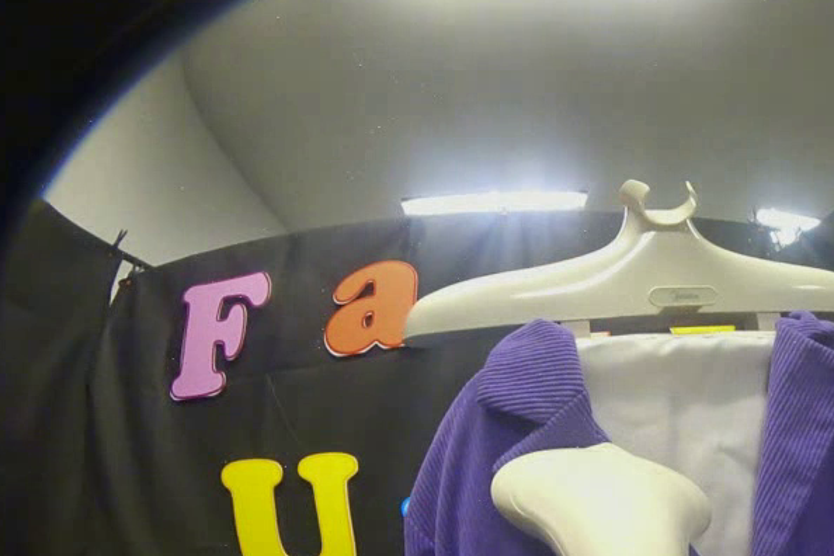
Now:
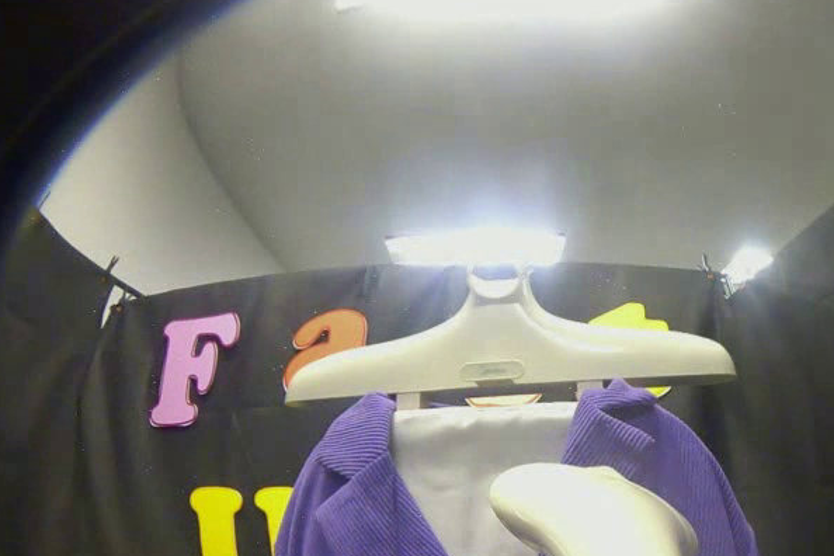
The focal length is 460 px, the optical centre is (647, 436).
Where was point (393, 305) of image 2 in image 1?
[446, 254]
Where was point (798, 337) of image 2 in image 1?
out of view
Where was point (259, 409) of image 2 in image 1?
[300, 371]
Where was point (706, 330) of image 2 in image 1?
hidden
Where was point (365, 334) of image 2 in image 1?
[416, 286]
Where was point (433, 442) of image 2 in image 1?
[628, 372]
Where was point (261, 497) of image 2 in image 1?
[305, 467]
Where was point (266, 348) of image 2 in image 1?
[300, 307]
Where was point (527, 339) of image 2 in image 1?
[706, 266]
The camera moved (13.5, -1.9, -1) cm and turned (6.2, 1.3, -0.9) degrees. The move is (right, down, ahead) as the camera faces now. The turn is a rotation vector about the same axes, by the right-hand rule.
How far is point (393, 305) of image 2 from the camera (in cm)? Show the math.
Match in image 1: (446, 254)
Lens distortion: too large to triangulate
Depth by eye: about 98.5 cm
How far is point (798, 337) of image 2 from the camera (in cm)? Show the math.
Match in image 1: out of view, so can't triangulate
Depth by eye: about 98.9 cm
